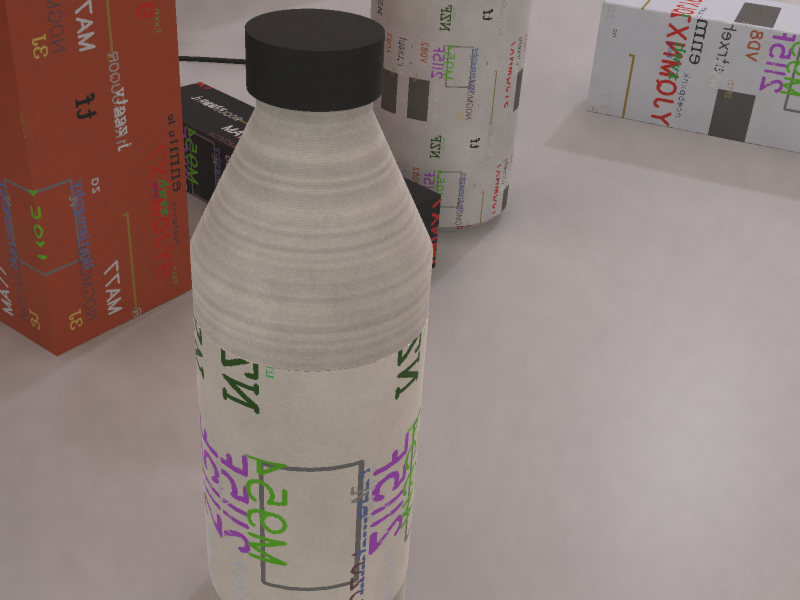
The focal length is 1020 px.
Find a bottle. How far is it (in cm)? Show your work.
Location: (310, 326)
Edge pixels: (193, 304), (428, 304)
Span in pixels = 428 - 193 = 235 px
Physical span ≈ 5.5 cm
Depth = focal length · physical span / span in pixels = 1020 · 5.5 / 235 = 23.9 cm
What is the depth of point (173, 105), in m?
0.404
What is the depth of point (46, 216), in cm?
37.5
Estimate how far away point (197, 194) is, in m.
0.527
